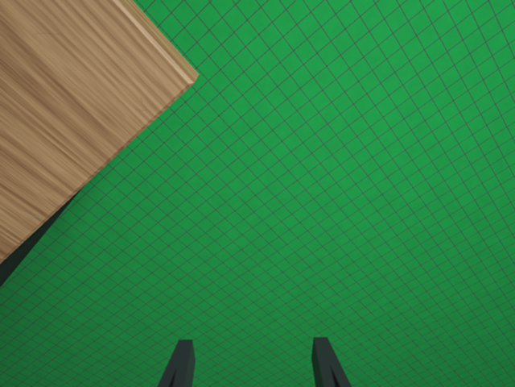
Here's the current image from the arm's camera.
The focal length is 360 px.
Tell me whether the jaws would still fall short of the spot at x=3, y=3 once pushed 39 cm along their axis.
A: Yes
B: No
B
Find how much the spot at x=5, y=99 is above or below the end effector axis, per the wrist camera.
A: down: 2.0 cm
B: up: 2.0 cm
B
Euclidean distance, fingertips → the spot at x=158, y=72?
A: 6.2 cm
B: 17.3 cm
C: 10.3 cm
B
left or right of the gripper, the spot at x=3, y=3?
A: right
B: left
B
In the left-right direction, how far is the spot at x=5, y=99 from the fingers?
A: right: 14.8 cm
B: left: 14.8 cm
B
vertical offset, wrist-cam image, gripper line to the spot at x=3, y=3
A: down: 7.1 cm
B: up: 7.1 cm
B
